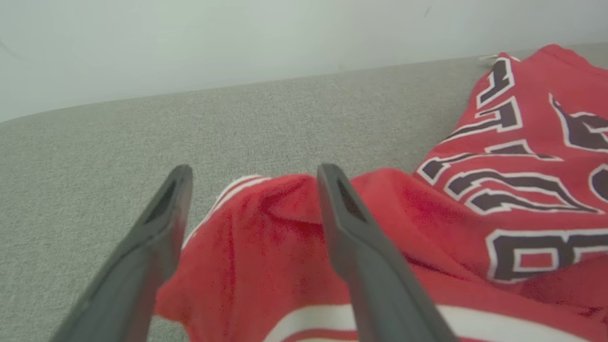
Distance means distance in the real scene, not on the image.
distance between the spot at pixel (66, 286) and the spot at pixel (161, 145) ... 12.4 cm
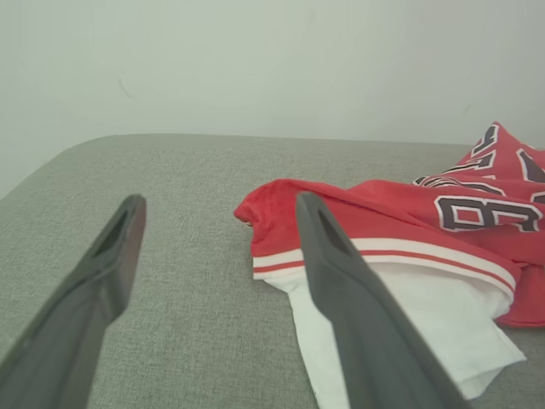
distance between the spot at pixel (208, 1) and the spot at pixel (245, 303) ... 49.9 cm
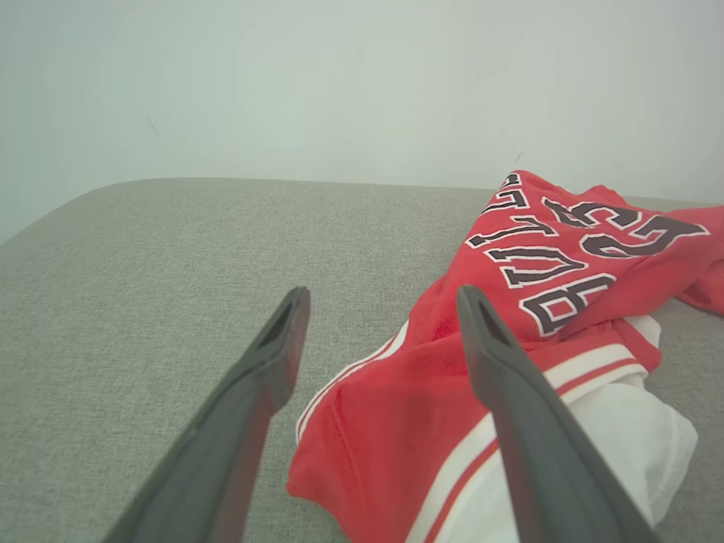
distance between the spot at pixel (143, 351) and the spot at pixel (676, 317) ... 35.5 cm
